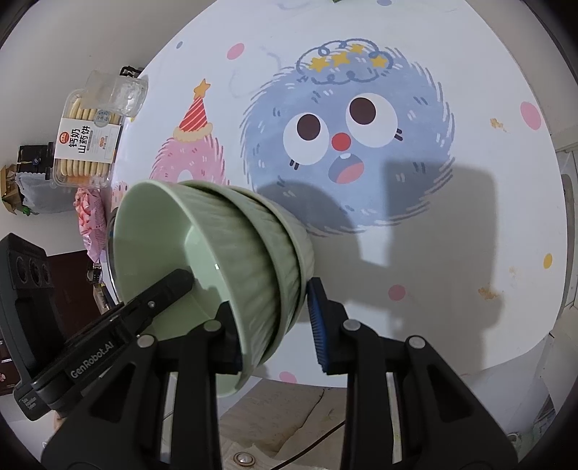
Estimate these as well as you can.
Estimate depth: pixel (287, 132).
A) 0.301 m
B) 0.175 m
B
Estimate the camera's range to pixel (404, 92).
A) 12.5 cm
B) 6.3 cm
A
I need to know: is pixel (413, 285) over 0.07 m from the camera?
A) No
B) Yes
B
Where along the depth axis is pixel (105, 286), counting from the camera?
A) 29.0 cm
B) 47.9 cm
B
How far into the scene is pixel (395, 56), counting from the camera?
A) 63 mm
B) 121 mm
B
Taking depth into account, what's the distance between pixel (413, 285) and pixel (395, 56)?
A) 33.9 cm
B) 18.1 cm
B
